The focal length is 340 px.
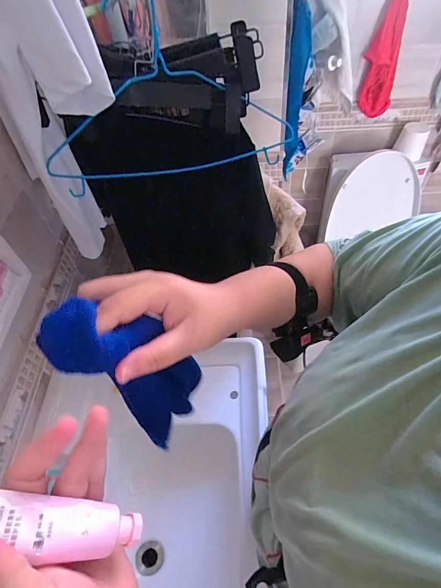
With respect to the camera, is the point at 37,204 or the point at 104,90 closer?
the point at 104,90

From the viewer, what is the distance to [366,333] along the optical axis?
0.312 meters

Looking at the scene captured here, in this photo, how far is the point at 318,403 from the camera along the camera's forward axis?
305 millimetres

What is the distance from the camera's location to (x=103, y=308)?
243mm

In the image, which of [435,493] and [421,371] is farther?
[421,371]

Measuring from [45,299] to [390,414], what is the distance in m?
0.769

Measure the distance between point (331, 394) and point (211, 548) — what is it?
650 millimetres

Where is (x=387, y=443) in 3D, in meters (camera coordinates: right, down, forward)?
(0.130, 0.117, 0.241)

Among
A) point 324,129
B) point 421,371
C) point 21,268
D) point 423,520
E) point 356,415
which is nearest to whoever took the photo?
point 423,520

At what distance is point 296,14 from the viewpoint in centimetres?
81.7

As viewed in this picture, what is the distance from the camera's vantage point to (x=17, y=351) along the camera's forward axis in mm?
700

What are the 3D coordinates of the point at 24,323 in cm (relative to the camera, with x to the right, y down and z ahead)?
(-39.8, 6.8, 72.6)

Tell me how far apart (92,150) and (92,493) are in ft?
1.895

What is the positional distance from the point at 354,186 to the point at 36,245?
1117mm

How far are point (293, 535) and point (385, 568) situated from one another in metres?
0.084

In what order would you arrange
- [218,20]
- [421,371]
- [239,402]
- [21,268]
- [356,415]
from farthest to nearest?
[218,20], [239,402], [21,268], [356,415], [421,371]

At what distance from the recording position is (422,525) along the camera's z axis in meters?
0.198

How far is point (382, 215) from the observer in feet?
4.682

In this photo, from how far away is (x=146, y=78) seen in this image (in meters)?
0.487

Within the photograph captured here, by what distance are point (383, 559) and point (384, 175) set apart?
1372 millimetres

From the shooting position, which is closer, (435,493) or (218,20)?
(435,493)

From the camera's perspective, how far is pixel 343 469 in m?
0.259

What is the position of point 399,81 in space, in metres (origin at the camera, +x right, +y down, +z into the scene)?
(0.631, -0.732, 1.193)
